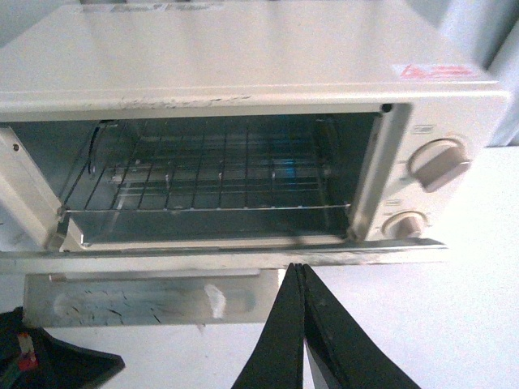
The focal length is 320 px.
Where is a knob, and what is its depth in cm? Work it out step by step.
Position in the image: (440, 161)
Endpoints: (427, 144), (450, 180)
Apparent size = √((450 − 427)² + (180 − 144)²) = 43 px
True size ≈ 2.9 cm
Depth = focal length × true size ÷ apparent size = 320 × 2.9 ÷ 43 = 21.6 cm
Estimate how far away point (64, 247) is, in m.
0.297
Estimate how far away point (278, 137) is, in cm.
42.6
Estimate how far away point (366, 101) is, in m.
0.194
